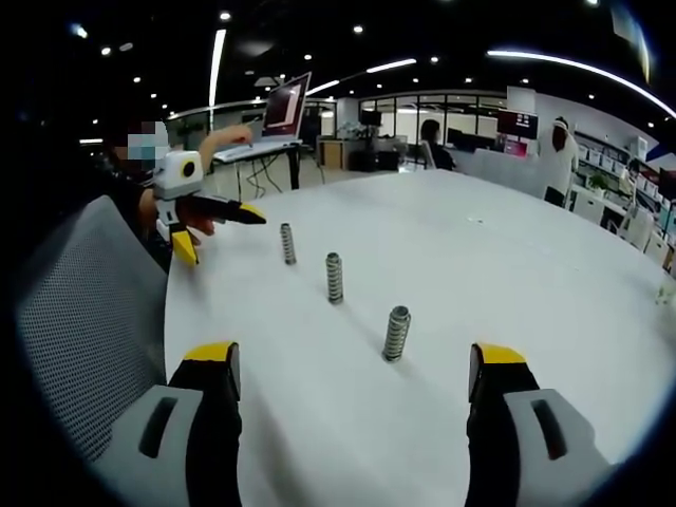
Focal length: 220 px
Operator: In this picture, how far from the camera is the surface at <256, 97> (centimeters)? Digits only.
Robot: 468.5
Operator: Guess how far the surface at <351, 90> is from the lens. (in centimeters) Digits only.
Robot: 514.2
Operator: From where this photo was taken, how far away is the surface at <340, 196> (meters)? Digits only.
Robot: 0.620
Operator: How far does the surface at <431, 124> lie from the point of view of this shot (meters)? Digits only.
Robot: 2.434
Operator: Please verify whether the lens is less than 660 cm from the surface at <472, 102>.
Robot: Yes
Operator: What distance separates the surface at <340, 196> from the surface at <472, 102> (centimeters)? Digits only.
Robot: 535.2
